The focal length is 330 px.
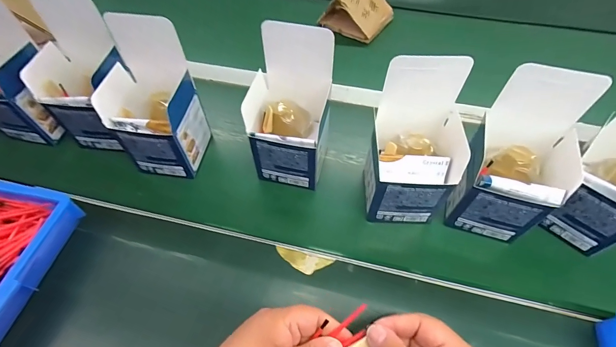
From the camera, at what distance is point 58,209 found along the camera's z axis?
0.37m

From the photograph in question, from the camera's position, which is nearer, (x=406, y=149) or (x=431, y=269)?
(x=406, y=149)

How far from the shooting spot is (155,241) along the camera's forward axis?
0.46 metres

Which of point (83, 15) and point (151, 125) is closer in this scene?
point (151, 125)

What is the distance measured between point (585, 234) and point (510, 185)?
13.7 cm

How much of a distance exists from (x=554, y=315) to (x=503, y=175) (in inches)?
6.05

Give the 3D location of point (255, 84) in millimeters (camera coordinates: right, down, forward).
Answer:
(-61, -105, 385)

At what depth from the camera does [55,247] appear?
0.38 meters

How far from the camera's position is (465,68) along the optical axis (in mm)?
318

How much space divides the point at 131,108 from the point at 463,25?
0.88 m

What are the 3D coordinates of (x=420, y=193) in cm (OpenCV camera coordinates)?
(12.2, 2.1, 35.3)

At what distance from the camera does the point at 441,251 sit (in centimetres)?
45.4

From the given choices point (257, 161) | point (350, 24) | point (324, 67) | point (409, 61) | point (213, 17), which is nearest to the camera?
point (409, 61)

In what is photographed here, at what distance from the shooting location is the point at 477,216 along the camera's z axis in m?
0.37

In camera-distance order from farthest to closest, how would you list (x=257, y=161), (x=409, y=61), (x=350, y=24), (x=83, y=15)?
(x=350, y=24) → (x=83, y=15) → (x=257, y=161) → (x=409, y=61)

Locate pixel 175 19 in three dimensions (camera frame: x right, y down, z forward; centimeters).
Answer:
(-29.8, -34.7, 73.5)

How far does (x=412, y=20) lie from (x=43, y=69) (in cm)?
86.4

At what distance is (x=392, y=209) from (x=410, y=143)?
0.262ft

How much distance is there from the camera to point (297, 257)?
1.266ft

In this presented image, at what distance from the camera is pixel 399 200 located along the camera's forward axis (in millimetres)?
366

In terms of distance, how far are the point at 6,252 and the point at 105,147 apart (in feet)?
0.57

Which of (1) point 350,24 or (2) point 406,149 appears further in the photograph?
(1) point 350,24

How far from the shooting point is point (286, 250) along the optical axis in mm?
390
